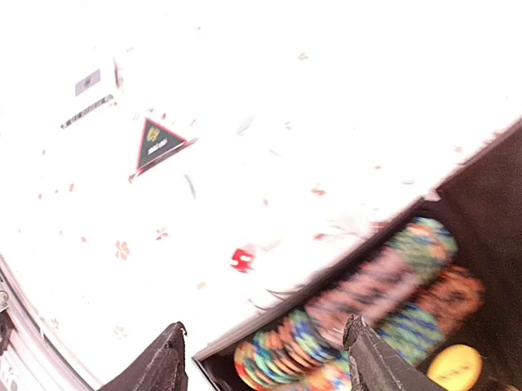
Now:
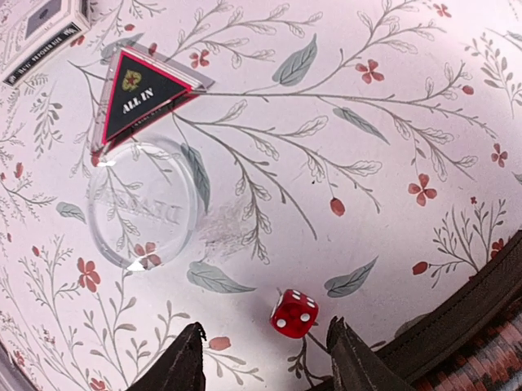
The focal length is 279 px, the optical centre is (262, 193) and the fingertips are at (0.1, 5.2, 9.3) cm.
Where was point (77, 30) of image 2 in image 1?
[112, 98]
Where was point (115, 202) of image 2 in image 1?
[143, 204]
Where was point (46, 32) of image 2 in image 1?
[92, 97]
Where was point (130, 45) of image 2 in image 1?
[150, 112]
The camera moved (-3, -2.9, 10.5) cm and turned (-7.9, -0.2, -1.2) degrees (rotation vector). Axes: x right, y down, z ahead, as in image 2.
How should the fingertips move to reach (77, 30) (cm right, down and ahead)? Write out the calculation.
Match in image 1: (112, 98)
Lens distortion: too large to triangulate
Estimated depth ≈ 14.0 cm
Right of the camera ≈ -12.8 cm
Down from the camera ≈ -11.3 cm
From the fingertips = (right, down, depth) - fingertips = (-12.8, -11.3, 14.0) - (0.1, 5.2, 9.3) = (-12.9, -16.5, 4.7) cm
Is that point where the fingertips would close? no
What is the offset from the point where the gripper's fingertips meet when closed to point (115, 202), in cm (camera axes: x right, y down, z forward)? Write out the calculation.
Match in image 1: (143, 204)
Lens distortion: large, but it mostly cancels out here
Without the rotation = (143, 204) rotated by (7.9, 0.2, 1.2) degrees = (144, 163)
Parallax in y = 163 - 202 = -39 px
Pixels from centre = 163 - 193 = -30 px
Depth = (focal length × move down - pixels from centre × move ahead) / parallax = (279 × (-2.9) - (-30) × 10.5) / (-39) = (-809.1 - (-315)) / (-39) = -494.1 / (-39) = 12.7 cm
Right of the camera ≈ -7.4 cm
Down from the camera ≈ 0.4 cm
From the fingertips = (right, down, depth) - fingertips = (-7.4, 0.4, 12.7) - (0.1, 5.2, 9.3) = (-7.5, -4.8, 3.4) cm
Is that point where the fingertips would close? no
